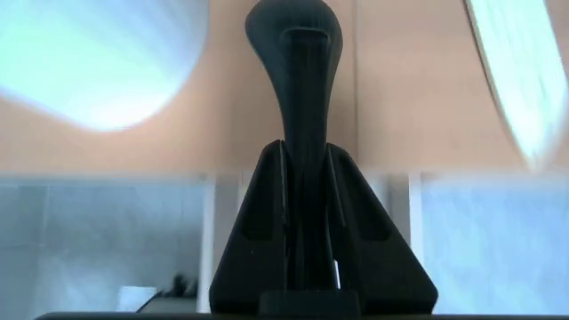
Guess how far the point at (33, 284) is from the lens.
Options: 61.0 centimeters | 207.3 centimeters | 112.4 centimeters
112.4 centimeters
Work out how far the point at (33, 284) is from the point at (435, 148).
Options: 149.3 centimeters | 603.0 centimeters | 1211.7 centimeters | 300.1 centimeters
149.3 centimeters
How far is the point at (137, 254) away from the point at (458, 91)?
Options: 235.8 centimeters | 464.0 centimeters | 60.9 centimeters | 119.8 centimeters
119.8 centimeters
